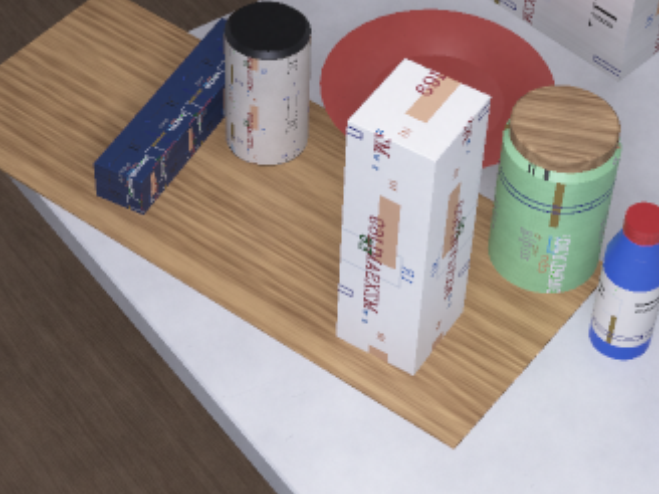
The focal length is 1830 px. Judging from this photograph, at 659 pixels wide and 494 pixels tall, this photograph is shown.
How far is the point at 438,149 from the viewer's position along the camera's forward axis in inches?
46.06

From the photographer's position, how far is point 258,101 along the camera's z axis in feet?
4.622

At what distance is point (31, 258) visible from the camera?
7.768 ft

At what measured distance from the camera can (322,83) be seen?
1506mm

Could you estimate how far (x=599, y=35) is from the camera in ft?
5.034

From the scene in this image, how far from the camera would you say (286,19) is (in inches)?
55.16

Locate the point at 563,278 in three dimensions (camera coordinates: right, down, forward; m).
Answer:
(0.175, 0.023, 1.366)

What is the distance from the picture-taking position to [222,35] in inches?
59.55

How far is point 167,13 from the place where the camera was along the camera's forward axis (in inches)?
106.07

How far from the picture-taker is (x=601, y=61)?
155.0 centimetres

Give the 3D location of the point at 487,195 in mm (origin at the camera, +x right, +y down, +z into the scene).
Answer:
(125, -41, 1455)

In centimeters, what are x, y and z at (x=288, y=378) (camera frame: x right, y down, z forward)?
(-3.0, 9.5, 132.7)
